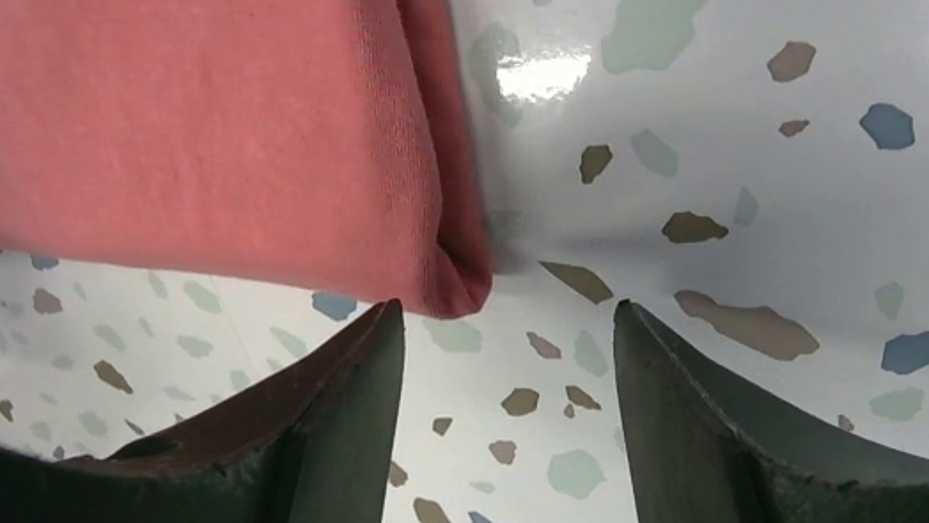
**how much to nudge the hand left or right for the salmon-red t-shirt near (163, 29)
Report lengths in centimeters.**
8.1 cm left

